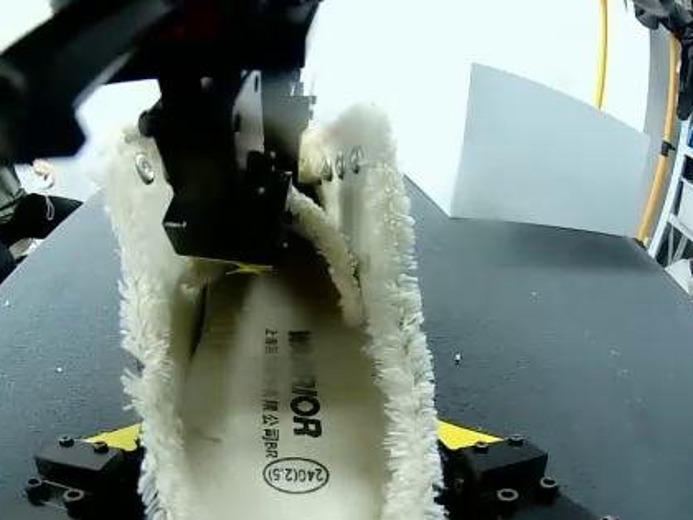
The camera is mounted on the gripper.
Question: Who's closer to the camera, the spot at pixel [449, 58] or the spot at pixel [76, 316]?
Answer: spot at pixel [76, 316]

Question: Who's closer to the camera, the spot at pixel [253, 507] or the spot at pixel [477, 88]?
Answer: spot at pixel [253, 507]

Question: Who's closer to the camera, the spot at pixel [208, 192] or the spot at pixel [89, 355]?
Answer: spot at pixel [208, 192]

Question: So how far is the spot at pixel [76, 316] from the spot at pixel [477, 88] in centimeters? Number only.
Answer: 32.5

